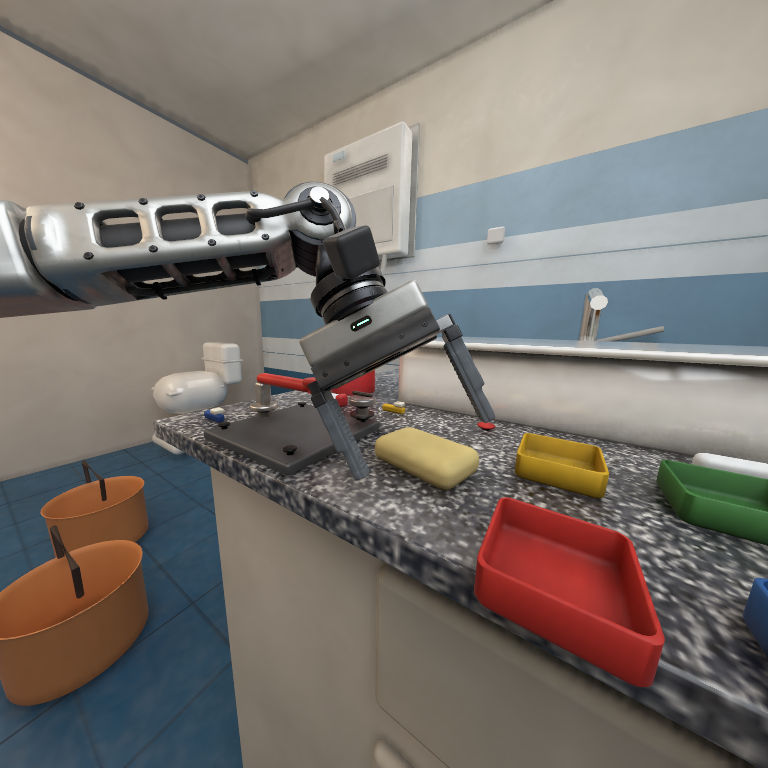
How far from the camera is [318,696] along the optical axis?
0.400 m

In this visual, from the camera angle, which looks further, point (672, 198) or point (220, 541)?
point (672, 198)

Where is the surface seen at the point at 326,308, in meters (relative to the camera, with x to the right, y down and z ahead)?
(-0.048, -0.064, 0.231)

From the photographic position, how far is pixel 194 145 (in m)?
2.422

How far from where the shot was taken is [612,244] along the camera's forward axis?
1454 mm

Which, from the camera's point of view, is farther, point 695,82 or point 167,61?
point 167,61

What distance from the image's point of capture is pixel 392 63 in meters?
1.792

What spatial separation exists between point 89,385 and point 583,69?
3675 millimetres

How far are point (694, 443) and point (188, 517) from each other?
6.392ft

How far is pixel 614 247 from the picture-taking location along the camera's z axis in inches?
57.17

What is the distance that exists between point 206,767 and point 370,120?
10.630ft

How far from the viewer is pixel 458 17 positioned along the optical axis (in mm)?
1521

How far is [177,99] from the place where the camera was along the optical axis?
211.7cm

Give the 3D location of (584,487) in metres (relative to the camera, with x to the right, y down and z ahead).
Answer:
(0.195, 0.101, 0.267)

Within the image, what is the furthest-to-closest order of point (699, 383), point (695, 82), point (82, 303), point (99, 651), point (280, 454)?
point (695, 82) → point (99, 651) → point (699, 383) → point (280, 454) → point (82, 303)

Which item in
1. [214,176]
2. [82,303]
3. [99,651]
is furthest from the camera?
[214,176]

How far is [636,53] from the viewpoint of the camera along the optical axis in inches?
51.43

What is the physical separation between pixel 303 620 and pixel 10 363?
268.0cm

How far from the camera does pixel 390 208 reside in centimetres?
189.3

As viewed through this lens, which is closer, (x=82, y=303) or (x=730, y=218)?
(x=82, y=303)

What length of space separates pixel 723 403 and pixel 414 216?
2.071 metres

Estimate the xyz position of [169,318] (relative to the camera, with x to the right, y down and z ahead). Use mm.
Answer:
(-1892, -578, 2423)

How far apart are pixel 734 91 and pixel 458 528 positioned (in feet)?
7.215
